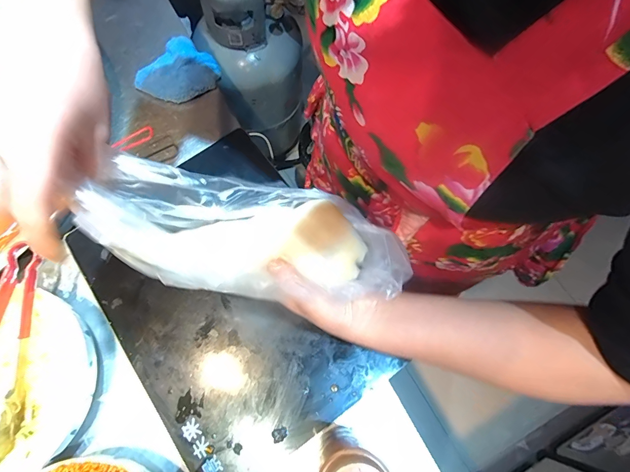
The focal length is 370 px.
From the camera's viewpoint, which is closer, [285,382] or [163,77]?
[285,382]

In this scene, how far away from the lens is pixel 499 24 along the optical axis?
182mm

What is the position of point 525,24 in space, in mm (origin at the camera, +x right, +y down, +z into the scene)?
(92, -93, 174)

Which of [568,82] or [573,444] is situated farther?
[573,444]

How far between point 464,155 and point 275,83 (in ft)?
2.973

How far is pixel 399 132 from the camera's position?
255 mm

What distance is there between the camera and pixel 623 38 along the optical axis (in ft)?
0.494

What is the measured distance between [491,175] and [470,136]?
0.025 m

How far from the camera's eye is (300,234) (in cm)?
31.1

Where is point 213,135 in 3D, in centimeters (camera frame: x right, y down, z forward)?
(-16.0, -15.7, 57.4)

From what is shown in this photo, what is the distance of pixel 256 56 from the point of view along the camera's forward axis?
0.970m

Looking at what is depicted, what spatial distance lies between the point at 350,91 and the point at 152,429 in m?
0.501

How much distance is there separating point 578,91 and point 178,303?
17.37 inches

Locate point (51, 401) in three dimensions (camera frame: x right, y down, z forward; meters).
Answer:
(-0.308, 0.193, 0.412)

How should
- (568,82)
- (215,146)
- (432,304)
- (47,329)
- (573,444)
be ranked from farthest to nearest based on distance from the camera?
(573,444), (215,146), (47,329), (432,304), (568,82)

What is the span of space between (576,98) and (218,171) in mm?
438

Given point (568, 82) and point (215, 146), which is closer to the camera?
point (568, 82)

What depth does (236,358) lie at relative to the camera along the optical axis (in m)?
0.452

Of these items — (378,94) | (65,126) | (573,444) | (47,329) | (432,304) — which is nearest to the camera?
(65,126)

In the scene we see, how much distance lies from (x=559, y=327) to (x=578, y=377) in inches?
1.55

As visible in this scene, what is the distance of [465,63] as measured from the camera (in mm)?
200

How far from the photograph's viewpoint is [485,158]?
21.7 centimetres

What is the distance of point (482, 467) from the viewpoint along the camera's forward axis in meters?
1.139
